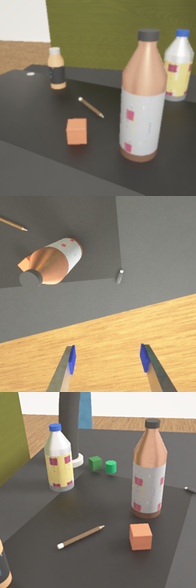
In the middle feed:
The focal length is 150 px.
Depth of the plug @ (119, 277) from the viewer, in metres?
Around 0.433 metres.
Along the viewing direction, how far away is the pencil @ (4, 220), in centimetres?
Around 40.1 centimetres.
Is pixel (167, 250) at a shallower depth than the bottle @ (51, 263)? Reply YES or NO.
NO.
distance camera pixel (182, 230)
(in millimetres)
Around 364 millimetres.
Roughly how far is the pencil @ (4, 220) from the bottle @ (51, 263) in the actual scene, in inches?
Around 9.9 inches.
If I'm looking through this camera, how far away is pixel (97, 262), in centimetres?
Around 42.9 centimetres.
